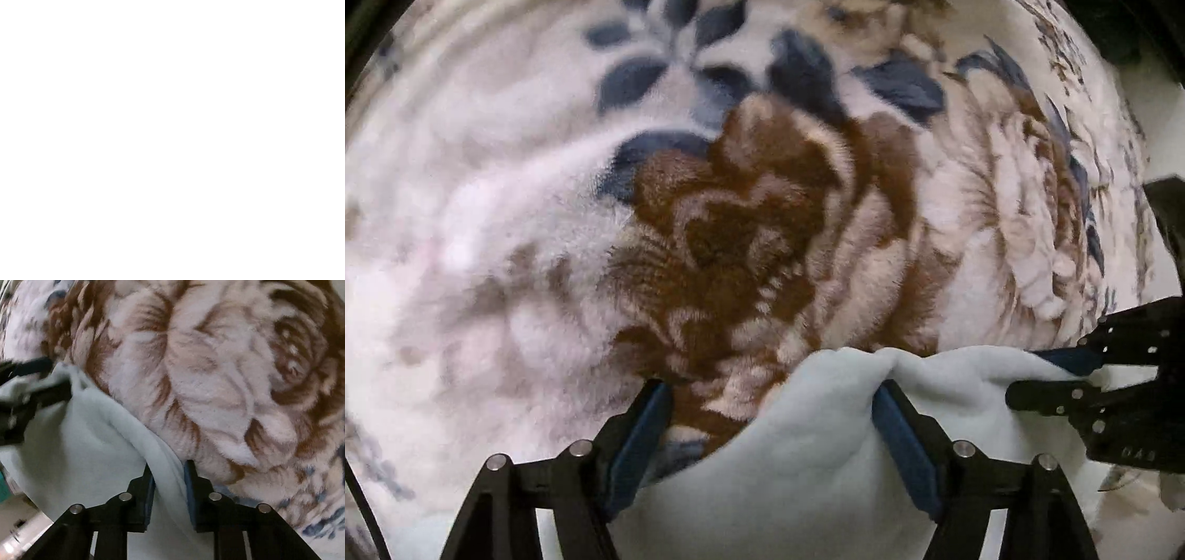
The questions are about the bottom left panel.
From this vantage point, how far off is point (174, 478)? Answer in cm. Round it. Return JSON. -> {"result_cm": 9}
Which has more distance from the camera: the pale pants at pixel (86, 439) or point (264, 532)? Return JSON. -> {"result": "pale pants at pixel (86, 439)"}
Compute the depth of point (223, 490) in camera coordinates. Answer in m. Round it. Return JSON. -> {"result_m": 0.10}
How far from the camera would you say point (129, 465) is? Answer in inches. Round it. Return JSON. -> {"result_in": 4}
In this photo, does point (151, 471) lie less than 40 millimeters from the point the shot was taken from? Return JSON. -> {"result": false}
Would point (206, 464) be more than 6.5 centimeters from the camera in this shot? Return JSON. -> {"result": true}
